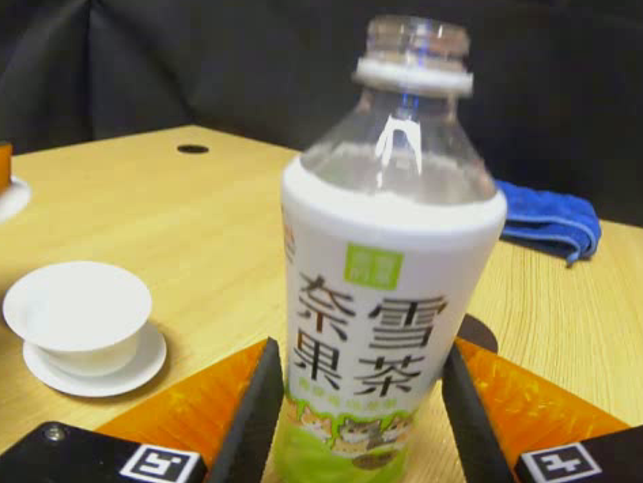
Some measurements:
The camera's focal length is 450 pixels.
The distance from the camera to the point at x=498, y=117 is 493 millimetres.
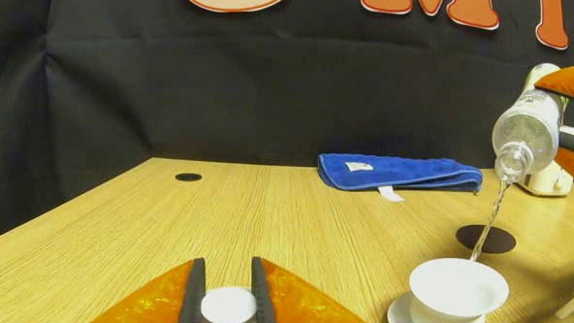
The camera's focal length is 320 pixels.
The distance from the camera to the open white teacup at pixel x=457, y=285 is 195 millimetres.
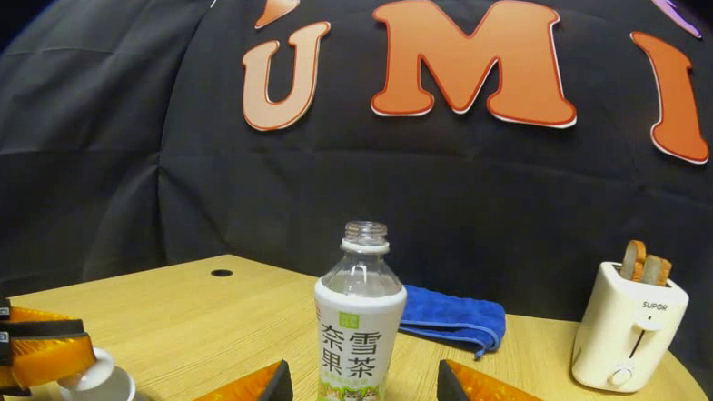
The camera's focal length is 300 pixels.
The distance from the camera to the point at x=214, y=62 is 699 millimetres.
